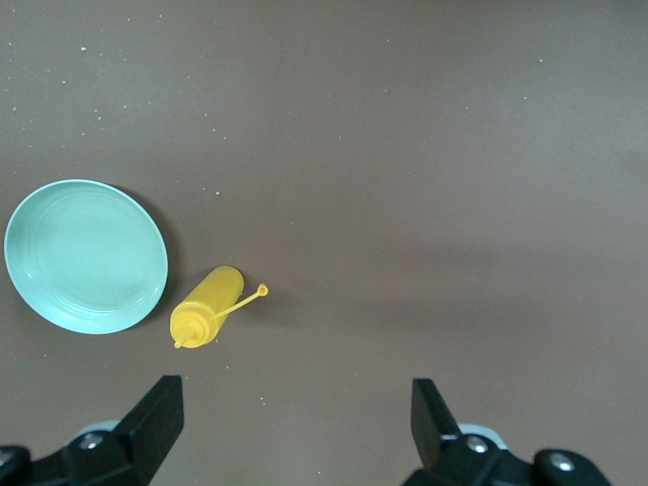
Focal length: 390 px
The plate at x=86, y=260 width?
(A) 34.4 inches
(B) 12.7 inches
(C) 20.9 inches
(D) 7.8 inches
D
Estimate the camera's range to the plate at x=86, y=260.
(A) 40.5 inches
(B) 19.8 inches
(C) 28.3 inches
B
